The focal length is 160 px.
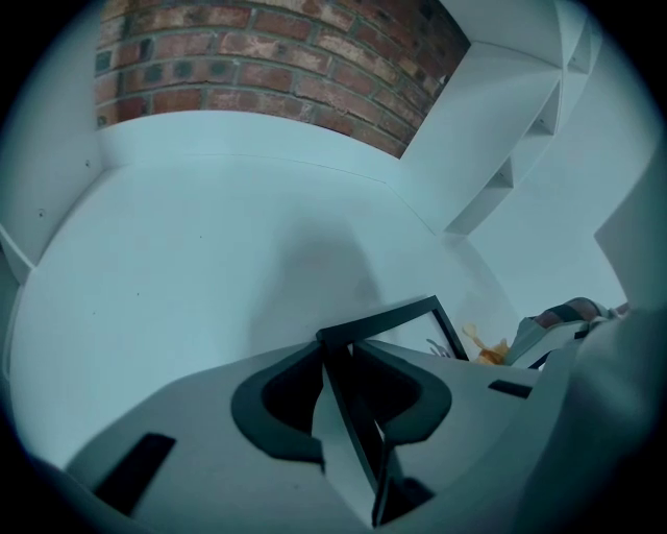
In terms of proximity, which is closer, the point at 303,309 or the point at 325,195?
the point at 303,309

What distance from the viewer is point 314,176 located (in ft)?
0.869

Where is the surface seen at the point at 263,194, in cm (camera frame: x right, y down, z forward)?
(-8.9, -8.8, 17.7)

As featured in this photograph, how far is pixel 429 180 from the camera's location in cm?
32.3

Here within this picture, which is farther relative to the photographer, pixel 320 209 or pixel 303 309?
pixel 320 209

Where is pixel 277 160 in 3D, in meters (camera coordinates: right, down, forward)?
(-0.111, -0.206, 0.265)

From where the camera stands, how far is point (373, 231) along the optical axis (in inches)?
8.58

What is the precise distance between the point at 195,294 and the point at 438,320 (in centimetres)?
22.4

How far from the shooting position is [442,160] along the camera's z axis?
0.284m

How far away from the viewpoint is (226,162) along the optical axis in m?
0.201

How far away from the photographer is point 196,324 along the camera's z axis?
75mm

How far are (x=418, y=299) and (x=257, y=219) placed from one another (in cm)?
19.3

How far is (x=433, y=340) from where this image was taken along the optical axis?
5.21 inches

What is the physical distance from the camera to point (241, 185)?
17.5 cm

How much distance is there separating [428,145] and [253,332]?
19.32 inches

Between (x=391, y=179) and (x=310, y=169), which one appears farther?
(x=391, y=179)

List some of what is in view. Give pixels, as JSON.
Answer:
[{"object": "brick wall", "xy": [262, 63]}]

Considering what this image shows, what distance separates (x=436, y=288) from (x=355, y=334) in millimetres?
143
